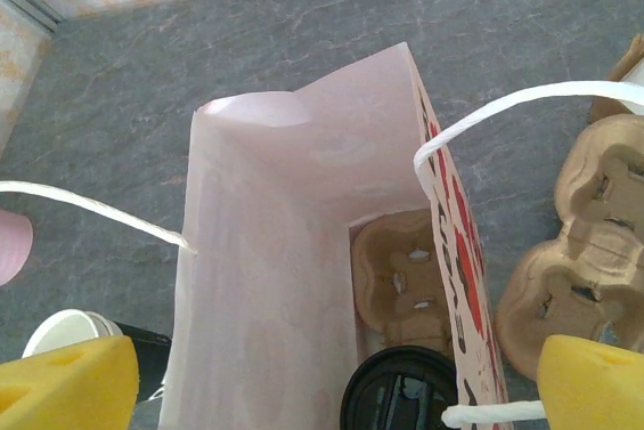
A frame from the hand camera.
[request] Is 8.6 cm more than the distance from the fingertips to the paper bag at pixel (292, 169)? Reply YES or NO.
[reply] NO.
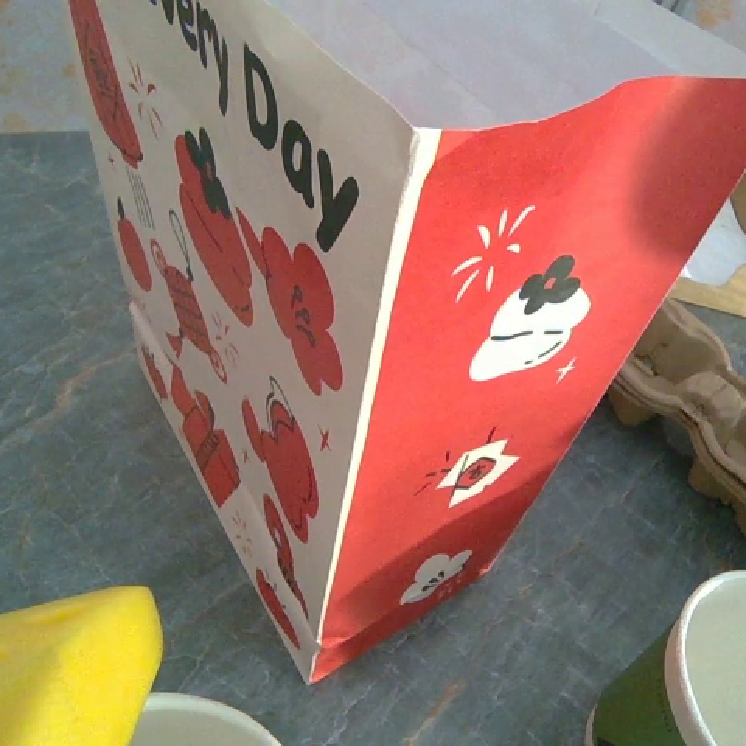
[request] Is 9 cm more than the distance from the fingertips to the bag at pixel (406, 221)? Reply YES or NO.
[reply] YES.
